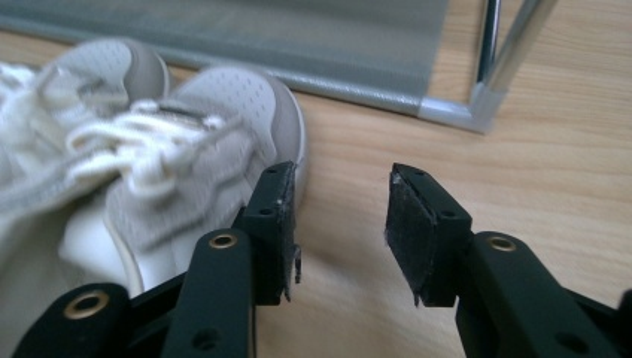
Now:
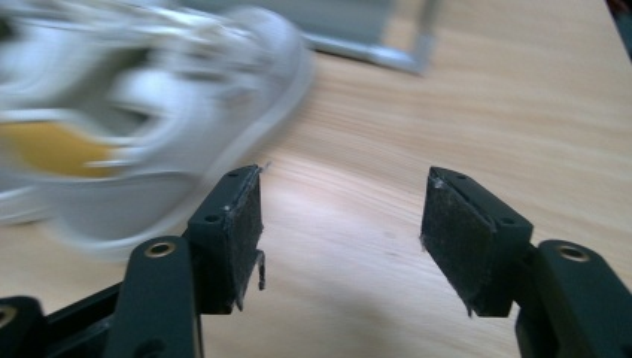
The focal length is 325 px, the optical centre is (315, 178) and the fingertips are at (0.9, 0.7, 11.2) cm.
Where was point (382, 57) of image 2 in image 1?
[432, 112]
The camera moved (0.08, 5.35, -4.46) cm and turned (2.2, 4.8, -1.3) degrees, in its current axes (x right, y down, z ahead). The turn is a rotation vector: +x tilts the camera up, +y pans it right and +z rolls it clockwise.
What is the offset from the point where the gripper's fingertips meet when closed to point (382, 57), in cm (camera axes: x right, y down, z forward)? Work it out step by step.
In image 1: (432, 112)
Lens distortion: small
With the camera's turn undone = (432, 112) rotated by (-2.2, -4.8, 1.3) degrees = (403, 129)
Disparity in y = 129 - 57 = 72 px
Pixels from centre = 129 - 178 = -49 px
Depth = (focal length × move down - pixels from centre × move ahead) / disparity = (325 × 5.35 - (-49) × (-4.46)) / 72 = (1738.75 - 218.54) / 72 = 1520.21 / 72 = 21.1 cm
Right of the camera = (x - centre x) × depth / focal length = (382 - 315) × 21.1 / 325 = 4.3 cm
Down from the camera = (y - centre y) × depth / focal length = (57 - 178) × 21.1 / 325 = -7.9 cm
Offset = (right, down, depth) - fingertips = (4.3, -7.9, 21.1) - (0.9, 0.7, 11.2) = (3.4, -8.6, 9.9) cm
Is that point where the fingertips would close? no
